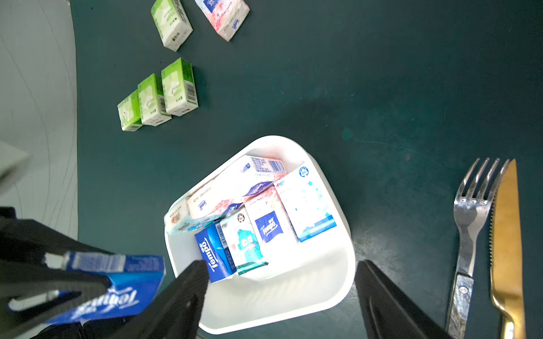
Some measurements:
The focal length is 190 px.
Question: Looking down the gripper's axis, how far ahead of the tips is the light green packet located at 178,75, in centimetres?
Answer: 28 centimetres.

Question: How far is the light green packet located at 178,75 displaced sideways from the gripper fingers, in centimetres?
Answer: Looks like 17 centimetres left.

Question: Camera frame question: should the TCP go up or down to point at the light green packet located at 178,75?
Answer: Nudge it up.

